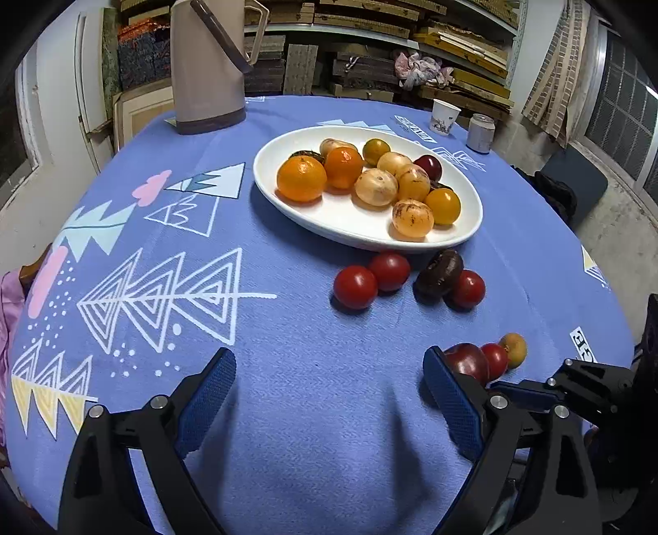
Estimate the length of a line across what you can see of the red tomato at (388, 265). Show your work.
Actual size ≈ 2.9 cm
Edges: (382, 252), (399, 287)
Apparent size = √((399 − 382)² + (287 − 252)²) = 39 px
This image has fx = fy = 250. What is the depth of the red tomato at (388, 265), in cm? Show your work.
Distance from the camera = focal length × actual size ÷ apparent size = 250 × 2.9 ÷ 39 = 18.6 cm
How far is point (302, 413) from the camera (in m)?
0.133
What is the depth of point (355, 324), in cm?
17.4
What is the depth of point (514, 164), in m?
1.291
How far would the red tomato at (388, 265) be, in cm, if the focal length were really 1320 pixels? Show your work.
Distance from the camera = focal length × actual size ÷ apparent size = 1320 × 2.9 ÷ 39 = 98.2 cm
